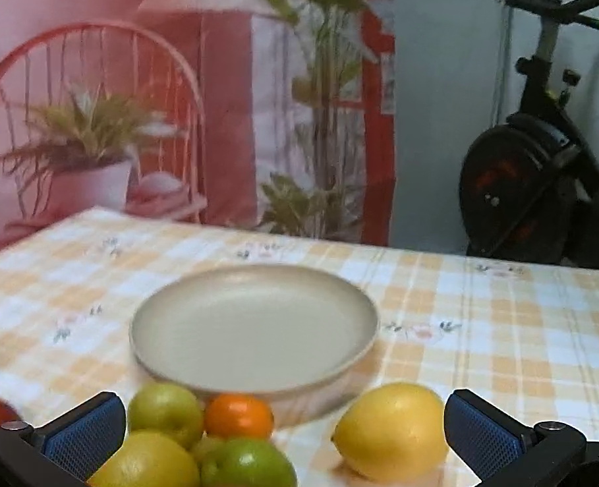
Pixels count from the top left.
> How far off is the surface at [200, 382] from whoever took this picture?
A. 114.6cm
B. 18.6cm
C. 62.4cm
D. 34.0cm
D. 34.0cm
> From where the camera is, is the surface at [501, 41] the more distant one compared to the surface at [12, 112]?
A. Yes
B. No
A. Yes
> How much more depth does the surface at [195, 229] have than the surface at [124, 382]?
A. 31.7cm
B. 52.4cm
A. 31.7cm
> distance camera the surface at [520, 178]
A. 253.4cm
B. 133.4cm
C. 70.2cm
B. 133.4cm
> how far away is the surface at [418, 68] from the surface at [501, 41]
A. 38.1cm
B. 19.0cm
A. 38.1cm
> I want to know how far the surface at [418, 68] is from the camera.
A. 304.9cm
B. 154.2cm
B. 154.2cm
